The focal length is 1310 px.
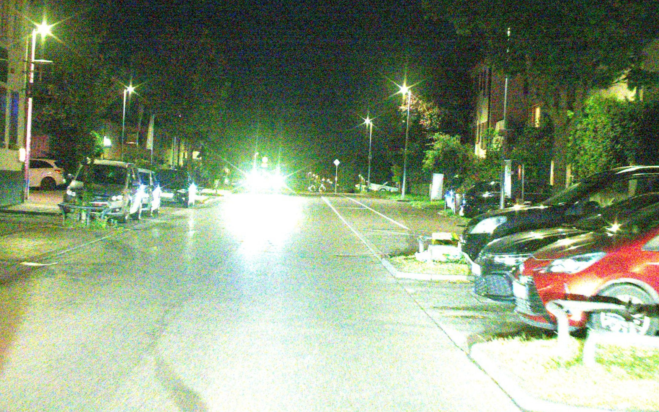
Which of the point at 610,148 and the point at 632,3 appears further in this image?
the point at 610,148

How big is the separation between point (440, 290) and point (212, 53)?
141 feet

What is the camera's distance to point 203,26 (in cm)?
5917

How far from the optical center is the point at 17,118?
39878 millimetres

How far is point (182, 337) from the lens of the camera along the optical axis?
12.3m

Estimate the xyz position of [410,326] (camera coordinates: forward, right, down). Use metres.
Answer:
(13.33, 0.82, 1.22)

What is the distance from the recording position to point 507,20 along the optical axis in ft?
69.7

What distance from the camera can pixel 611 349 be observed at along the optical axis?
34.2 feet

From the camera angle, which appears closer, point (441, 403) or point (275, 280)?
point (441, 403)

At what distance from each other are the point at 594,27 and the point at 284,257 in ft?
24.4

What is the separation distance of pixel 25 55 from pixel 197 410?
112 ft

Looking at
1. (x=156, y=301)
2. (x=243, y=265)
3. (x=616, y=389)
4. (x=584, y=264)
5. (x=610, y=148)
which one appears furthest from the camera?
(x=610, y=148)

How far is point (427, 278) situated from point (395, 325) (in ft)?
18.2

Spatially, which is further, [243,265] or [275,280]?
[243,265]

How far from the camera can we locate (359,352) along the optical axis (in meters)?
11.4

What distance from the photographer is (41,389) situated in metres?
9.13

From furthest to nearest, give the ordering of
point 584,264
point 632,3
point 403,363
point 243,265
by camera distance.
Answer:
point 243,265, point 632,3, point 584,264, point 403,363

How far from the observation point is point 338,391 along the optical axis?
9323 mm

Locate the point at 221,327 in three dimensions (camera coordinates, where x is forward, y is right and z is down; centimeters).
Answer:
(1299, -107, 119)

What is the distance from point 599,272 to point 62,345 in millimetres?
4742

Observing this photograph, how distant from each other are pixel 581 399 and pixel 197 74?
5425 centimetres

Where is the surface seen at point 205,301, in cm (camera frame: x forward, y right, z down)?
(1560, -147, 113)

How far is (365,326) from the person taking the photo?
524 inches
